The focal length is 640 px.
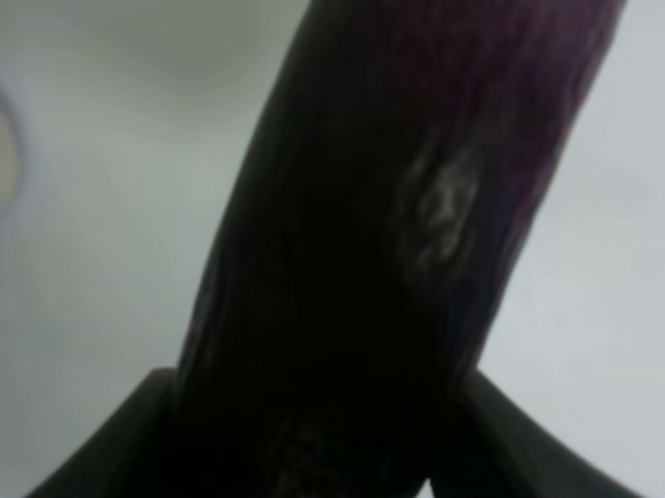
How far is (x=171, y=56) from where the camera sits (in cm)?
22.2

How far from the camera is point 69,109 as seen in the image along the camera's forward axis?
22.6cm

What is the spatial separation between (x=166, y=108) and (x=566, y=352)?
184mm

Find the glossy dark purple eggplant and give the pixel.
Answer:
(395, 259)

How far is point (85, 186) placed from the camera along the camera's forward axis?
0.773 ft

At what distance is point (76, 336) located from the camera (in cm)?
25.5

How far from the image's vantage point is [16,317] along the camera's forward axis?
0.252 metres

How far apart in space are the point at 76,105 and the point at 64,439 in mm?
140

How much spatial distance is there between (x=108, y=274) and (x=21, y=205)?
0.039 m

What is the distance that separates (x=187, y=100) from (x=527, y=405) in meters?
0.184

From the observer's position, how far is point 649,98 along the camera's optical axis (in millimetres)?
232

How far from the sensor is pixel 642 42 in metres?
0.226

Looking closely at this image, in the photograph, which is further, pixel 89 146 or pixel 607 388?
pixel 607 388

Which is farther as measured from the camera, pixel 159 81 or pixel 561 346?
pixel 561 346

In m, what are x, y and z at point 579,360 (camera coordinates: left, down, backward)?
(-0.100, 0.041, -0.266)

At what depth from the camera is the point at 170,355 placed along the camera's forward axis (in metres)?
0.259

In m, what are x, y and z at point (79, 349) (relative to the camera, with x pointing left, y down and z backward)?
(0.104, 0.035, -0.257)
